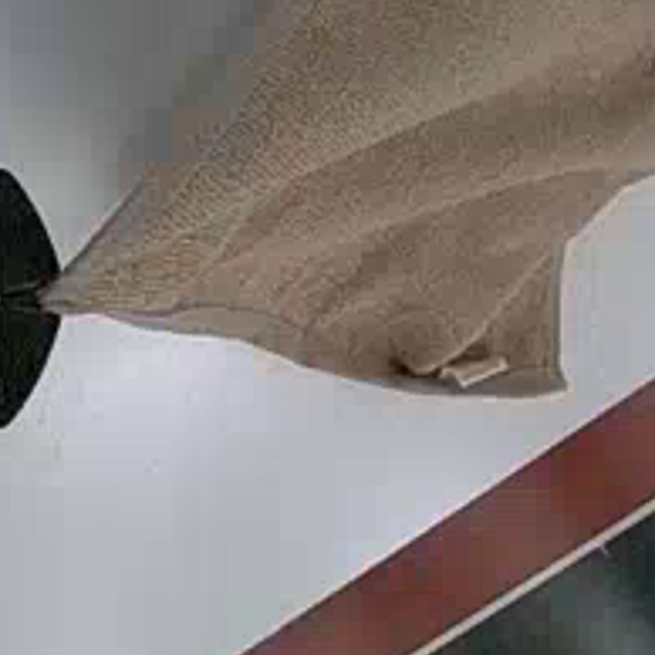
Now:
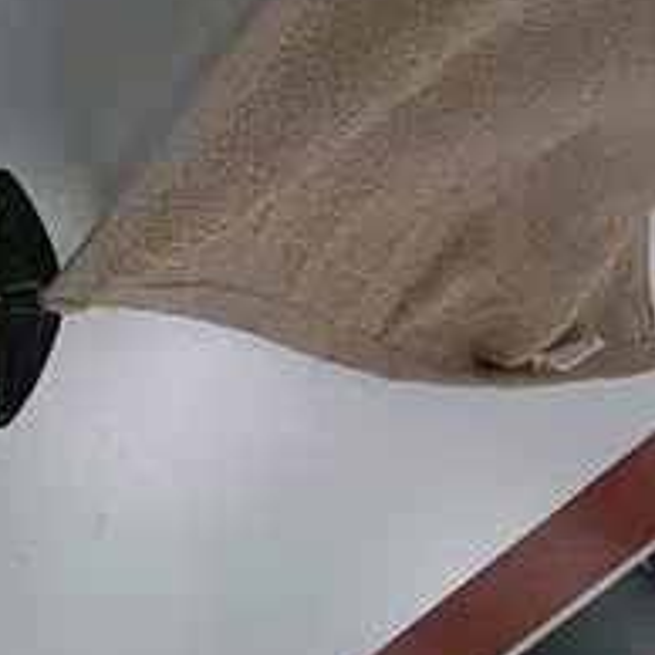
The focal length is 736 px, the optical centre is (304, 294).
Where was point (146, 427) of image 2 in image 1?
[102, 375]
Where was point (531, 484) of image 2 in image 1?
[469, 458]
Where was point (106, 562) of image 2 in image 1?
[59, 497]
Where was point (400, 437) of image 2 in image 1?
[344, 403]
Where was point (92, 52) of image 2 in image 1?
[70, 21]
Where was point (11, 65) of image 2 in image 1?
out of view
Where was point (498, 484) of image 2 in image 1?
[436, 455]
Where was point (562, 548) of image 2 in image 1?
[522, 527]
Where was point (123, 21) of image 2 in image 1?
out of view
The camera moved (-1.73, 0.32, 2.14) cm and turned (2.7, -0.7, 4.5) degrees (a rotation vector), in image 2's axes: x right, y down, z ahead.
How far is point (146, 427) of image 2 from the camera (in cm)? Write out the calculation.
Match in image 1: (102, 375)
Lens distortion: small
With the camera's turn undone = (102, 375) rotated by (-2.7, 0.7, -4.5) degrees = (119, 425)
Shift in x = 119 − 146 = -27 px
Pixels from centre = 119 − 304 = -185 px
Depth = (focal length × move right − pixels from centre × move ahead) / shift = (736 × (-1.73) − (-185) × 2.14) / (-27) = (-1273.28 − (-395.9)) / (-27) = -877.38 / (-27) = 32.5 cm
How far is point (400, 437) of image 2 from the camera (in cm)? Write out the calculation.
Match in image 1: (344, 403)
Lens distortion: small
With the camera's turn undone = (344, 403) rotated by (-2.7, 0.7, -4.5) degrees = (363, 435)
Shift in x = 363 − 400 = -37 px
Pixels from centre = 363 − 304 = 59 px
Depth = (focal length × move right − pixels from centre × move ahead) / shift = (736 × (-1.73) − 59 × 2.14) / (-37) = (-1273.28 − 126.26) / (-37) = -1399.54 / (-37) = 37.8 cm
